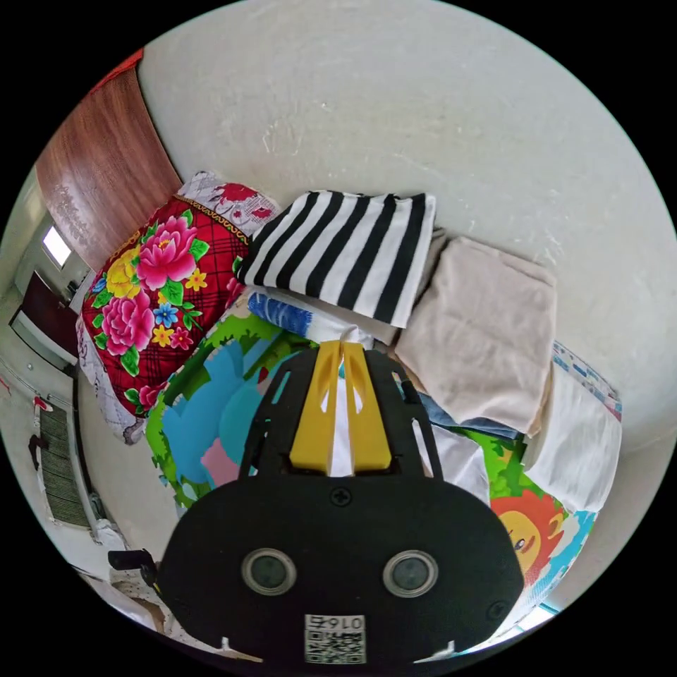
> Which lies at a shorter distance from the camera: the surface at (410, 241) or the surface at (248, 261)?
The surface at (410, 241).
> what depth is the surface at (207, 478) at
Approximately 47.4 cm.
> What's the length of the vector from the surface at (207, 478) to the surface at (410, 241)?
Approximately 91.8 cm.
